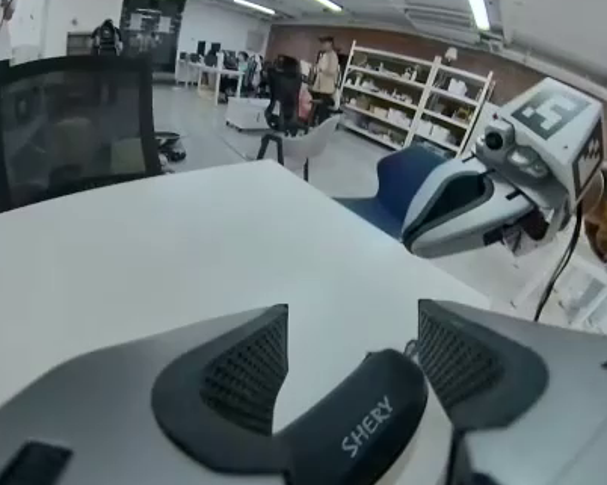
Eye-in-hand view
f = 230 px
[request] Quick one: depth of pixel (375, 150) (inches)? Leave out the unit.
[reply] 153.6
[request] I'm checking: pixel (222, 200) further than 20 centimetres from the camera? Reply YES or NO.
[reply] YES.
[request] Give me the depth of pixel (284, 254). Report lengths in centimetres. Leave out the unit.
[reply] 35.2
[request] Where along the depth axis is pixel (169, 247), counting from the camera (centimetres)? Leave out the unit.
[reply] 31.4
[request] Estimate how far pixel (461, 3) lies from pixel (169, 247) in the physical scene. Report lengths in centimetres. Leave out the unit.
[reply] 431.5
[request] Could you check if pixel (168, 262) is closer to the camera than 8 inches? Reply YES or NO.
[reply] NO.
